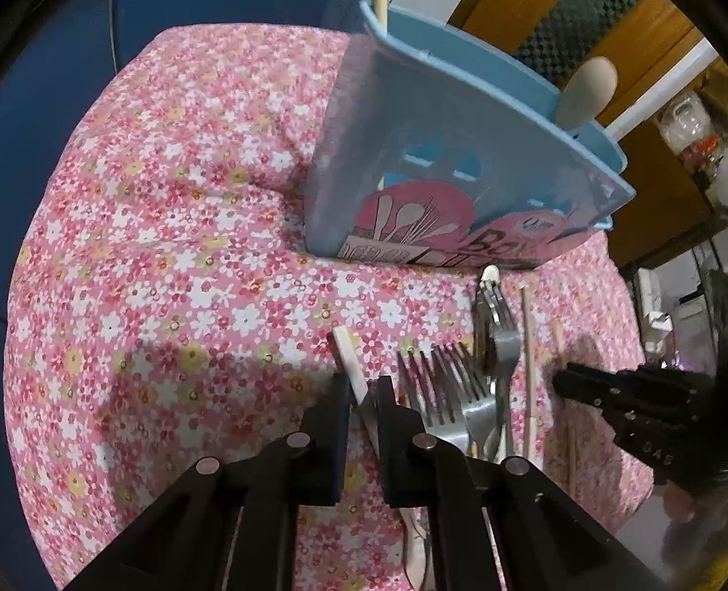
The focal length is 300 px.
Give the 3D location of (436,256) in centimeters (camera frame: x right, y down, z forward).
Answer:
(4.1, -2.2, 16.2)

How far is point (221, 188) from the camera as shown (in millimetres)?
148

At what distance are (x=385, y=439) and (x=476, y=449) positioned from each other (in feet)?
0.260

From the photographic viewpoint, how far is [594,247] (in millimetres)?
274

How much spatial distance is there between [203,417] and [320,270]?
0.291 feet

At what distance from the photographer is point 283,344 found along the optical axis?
5.02 inches

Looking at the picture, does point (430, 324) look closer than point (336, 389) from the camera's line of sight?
No

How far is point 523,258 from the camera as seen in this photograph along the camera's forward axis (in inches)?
6.99

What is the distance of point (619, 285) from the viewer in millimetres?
263

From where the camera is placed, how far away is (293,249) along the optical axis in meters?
0.157

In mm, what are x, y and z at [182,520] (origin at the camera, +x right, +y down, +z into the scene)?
(-40, 49, 42)

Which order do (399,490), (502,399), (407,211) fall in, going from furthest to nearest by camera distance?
(502,399), (407,211), (399,490)

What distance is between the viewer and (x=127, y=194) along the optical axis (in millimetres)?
124

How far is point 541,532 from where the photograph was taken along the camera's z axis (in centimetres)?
3.9

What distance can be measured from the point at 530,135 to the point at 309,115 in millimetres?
167

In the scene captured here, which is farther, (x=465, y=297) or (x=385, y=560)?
(x=465, y=297)

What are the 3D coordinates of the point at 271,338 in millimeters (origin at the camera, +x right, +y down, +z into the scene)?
(-41, 19, 127)

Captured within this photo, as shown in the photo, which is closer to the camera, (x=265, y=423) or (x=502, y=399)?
(x=265, y=423)

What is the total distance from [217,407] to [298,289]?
0.216 ft

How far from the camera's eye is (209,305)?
0.122 meters

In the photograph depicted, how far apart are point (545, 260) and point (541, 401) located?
0.103 metres

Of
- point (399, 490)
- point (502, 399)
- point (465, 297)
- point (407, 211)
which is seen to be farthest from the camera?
point (465, 297)

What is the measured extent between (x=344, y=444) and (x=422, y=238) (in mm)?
100
